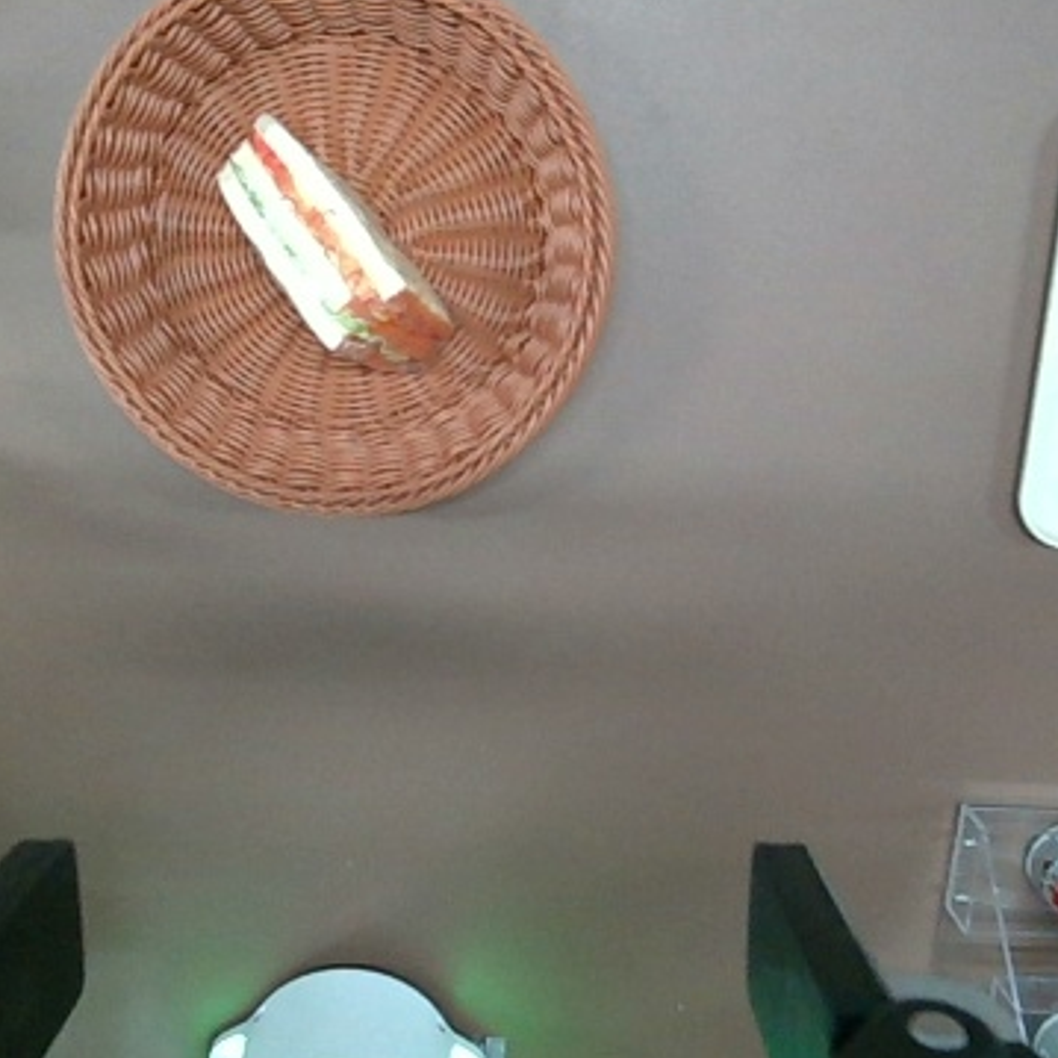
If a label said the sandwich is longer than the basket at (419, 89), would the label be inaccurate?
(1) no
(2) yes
2

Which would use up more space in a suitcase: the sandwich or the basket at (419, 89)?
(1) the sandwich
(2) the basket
2

